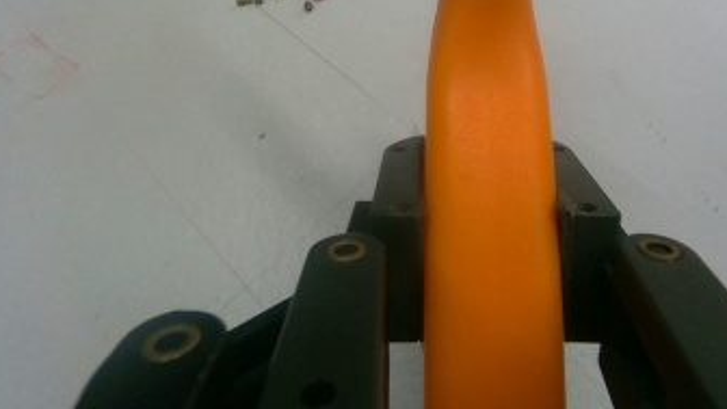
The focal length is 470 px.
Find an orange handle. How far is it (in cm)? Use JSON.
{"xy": [494, 308], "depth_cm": 7.4}
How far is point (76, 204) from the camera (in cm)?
19.6
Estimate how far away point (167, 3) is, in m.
0.253
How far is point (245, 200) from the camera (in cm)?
19.5
